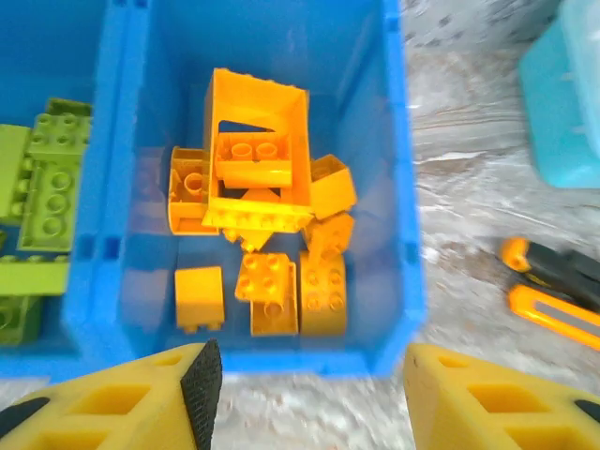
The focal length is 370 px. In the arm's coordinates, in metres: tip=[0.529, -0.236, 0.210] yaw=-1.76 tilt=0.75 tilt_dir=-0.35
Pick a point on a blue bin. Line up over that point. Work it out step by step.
Blue bin: pixel (59, 44)
Spot straight below the gripper: (276, 347)
Error right in the picture: about -0.158 m
Error up in the picture: about 0.205 m
Picture right, in the arm's axes = (cos(yaw), sin(yaw)) = (cos(-1.76), sin(-1.76)) = (-0.188, -0.982)
Picture up, in the arm's axes = (-sin(yaw), cos(yaw)) = (0.982, -0.188)
Move = error right * picture right + error up * picture up = -0.158 * (-0.188, -0.982) + 0.205 * (0.982, -0.188) = (0.231, 0.117) m
Goal = tip + move = (0.529, -0.236) + (0.231, 0.117) = (0.760, -0.119) m
Length of the move = sqrt(0.231^2 + 0.117^2) = 0.259 m
Already lined up (within 0.02 m)? 0.259 >= 0.02, so no
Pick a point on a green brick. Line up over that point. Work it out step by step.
Green brick: pixel (51, 206)
Spot straight below the gripper: (276, 347)
Error right in the picture: about -0.154 m
Error up in the picture: about 0.090 m
Picture right, in the arm's axes = (cos(yaw), sin(yaw)) = (cos(-1.76), sin(-1.76)) = (-0.188, -0.982)
Picture up, in the arm's axes = (-sin(yaw), cos(yaw)) = (0.982, -0.188)
Move = error right * picture right + error up * picture up = -0.154 * (-0.188, -0.982) + 0.090 * (0.982, -0.188) = (0.117, 0.134) m
Goal = tip + move = (0.529, -0.236) + (0.117, 0.134) = (0.646, -0.102) m
Length of the move = sqrt(0.117^2 + 0.134^2) = 0.178 m
Already lined up (within 0.02 m)? 0.178 >= 0.02, so no
